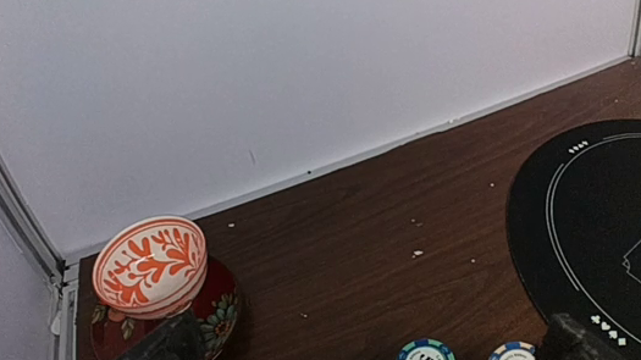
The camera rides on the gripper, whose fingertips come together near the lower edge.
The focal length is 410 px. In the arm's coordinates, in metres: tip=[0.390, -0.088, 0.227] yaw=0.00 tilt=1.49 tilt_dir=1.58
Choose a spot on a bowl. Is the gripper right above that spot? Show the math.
Bowl: at (150, 269)
Where the gripper would land: below the image
Error right in the image ≈ -0.234 m
Error up in the image ≈ 0.185 m
Image right, in the arm's axes = (cos(yaw), sin(yaw)) = (cos(0.00), sin(0.00)) = (1.000, 0.000)
Image up, in the arm's axes = (-sin(yaw), cos(yaw)) = (0.000, 1.000)
Move = error right × image right + error up × image up = -0.234 × (1.000, 0.000) + 0.185 × (0.000, 1.000) = (-0.234, 0.185) m
Target = tip + move = (0.390, -0.088) + (-0.234, 0.185) = (0.156, 0.097) m
Length of the move = √((-0.234)² + 0.185²) = 0.298 m
Lined up (within 0.02 m)? 0.298 ≥ 0.02, so no
